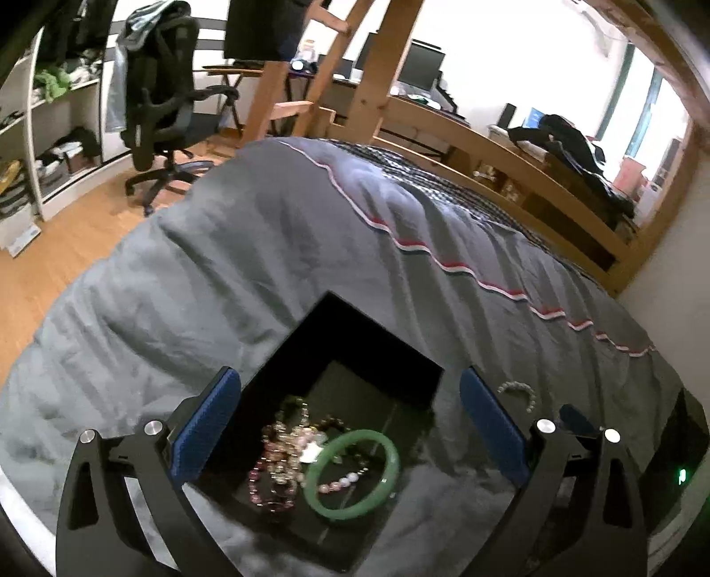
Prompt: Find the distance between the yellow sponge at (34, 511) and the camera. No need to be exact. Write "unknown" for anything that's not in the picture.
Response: unknown

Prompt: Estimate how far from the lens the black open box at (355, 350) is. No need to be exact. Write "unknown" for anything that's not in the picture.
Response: About 24 cm from the camera.

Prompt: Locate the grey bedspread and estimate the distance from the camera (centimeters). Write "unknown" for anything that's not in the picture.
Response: (289, 248), 25 cm

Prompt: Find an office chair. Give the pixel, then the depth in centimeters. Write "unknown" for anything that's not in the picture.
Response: (163, 102), 75 cm

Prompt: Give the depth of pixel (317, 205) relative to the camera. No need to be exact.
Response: I'd say 29 cm.

